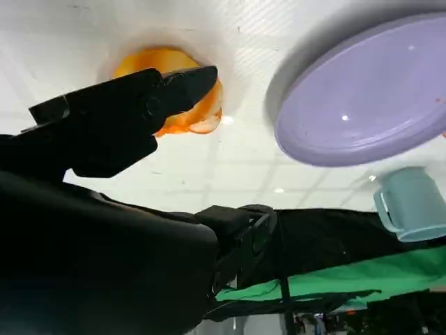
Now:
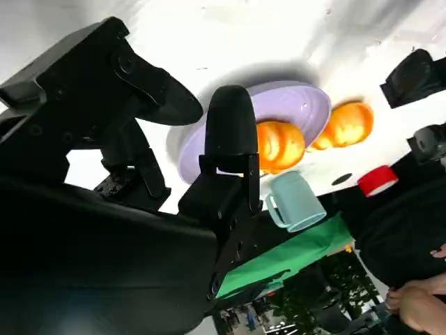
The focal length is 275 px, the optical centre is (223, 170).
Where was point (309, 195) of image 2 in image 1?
[437, 200]
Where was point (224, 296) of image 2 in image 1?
[297, 297]
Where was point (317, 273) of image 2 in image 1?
[412, 308]
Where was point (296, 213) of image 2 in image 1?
[414, 217]
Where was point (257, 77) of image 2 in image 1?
[408, 15]
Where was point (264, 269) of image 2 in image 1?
[350, 281]
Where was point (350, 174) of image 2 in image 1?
out of view
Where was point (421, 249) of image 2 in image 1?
out of view
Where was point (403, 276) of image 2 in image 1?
out of view
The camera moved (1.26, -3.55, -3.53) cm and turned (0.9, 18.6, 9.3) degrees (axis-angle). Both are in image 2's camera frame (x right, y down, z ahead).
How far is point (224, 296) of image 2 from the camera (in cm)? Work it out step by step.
Same point in image 1: (297, 297)
Lens distortion: small
With the camera's turn undone = (297, 297) rotated by (-0.9, -18.6, -9.3) degrees = (226, 291)
Disparity in y = 291 - 296 = -5 px, too small to triangulate
Depth: about 99.6 cm
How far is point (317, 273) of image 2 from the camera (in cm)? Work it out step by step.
Same point in image 1: (412, 308)
Lens distortion: small
With the camera's turn undone = (412, 308) rotated by (-0.9, -18.6, -9.3) degrees = (319, 271)
Disparity in x = 319 - 317 = 2 px, too small to triangulate
Depth: about 221.5 cm
